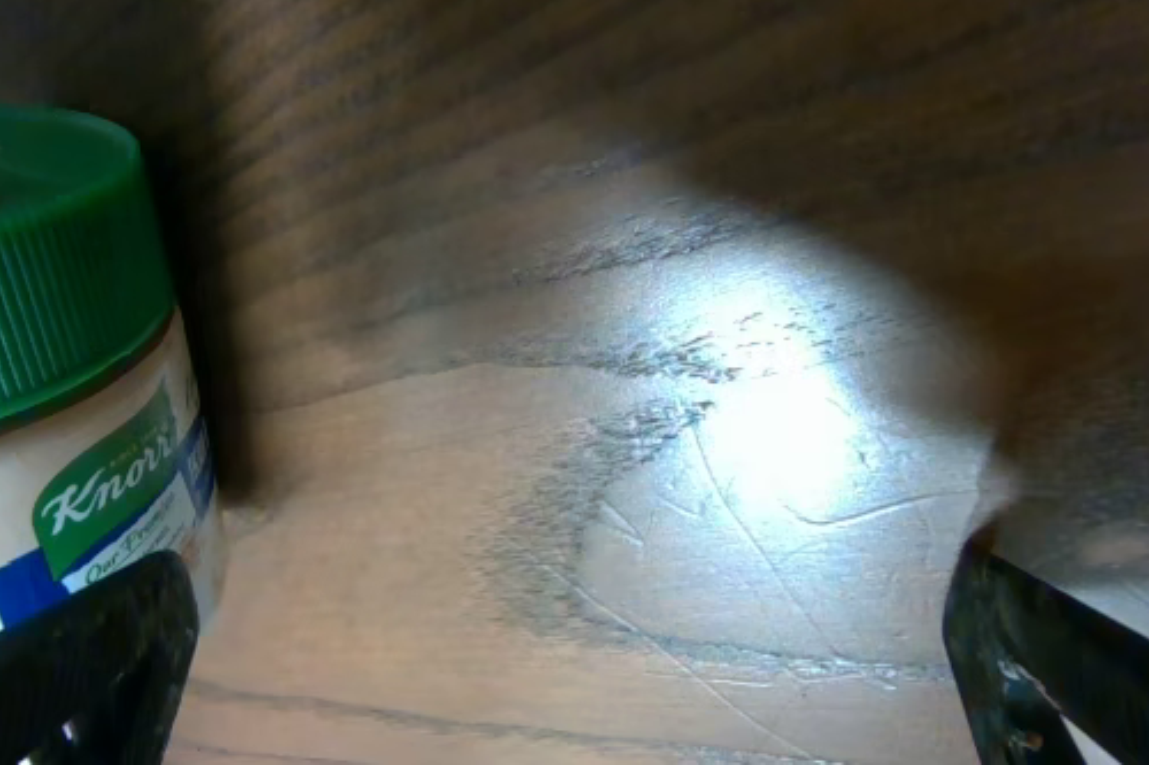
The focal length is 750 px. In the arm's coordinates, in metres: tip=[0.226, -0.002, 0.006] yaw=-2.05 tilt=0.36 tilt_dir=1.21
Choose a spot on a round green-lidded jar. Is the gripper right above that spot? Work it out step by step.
Round green-lidded jar: pixel (24, 474)
Where the gripper would land: (610, 519)
Gap right in the image ≈ -0.058 m
Gap up in the image ≈ 0.022 m
Image right, in the arm's axes = (cos(yaw), sin(yaw)) = (cos(-2.05), sin(-2.05)) = (-0.461, -0.887)
Image up, in the arm's axes = (-sin(yaw), cos(yaw)) = (0.887, -0.461)
Move = gap right · image right + gap up · image up = -0.058 · (-0.461, -0.887) + 0.022 · (0.887, -0.461) = (0.046, 0.041) m
New position = tip + move = (0.226, -0.002) + (0.046, 0.041) = (0.272, 0.039) m
Distance to move = √(0.046² + 0.041²) = 0.062 m
Lined up (within 0.02 m)? 0.062 ≥ 0.02, so no
